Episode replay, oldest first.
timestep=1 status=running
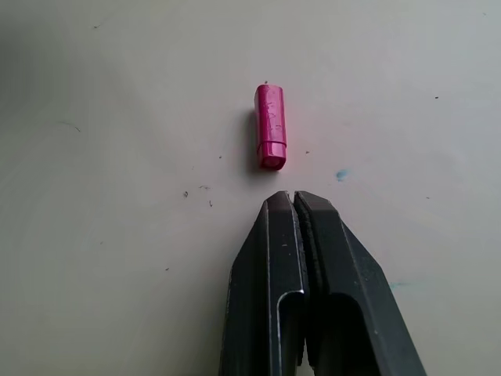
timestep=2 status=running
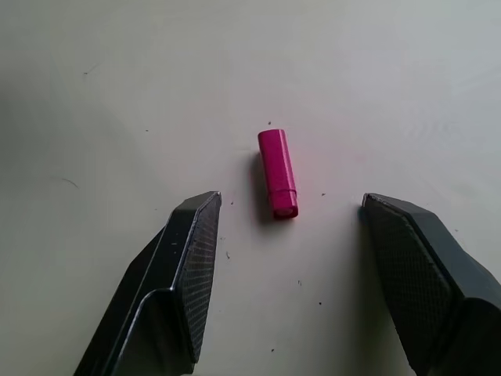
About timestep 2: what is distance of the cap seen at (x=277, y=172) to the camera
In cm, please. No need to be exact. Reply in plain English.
Approximately 10 cm.
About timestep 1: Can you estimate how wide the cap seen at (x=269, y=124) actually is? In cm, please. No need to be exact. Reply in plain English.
roughly 1 cm
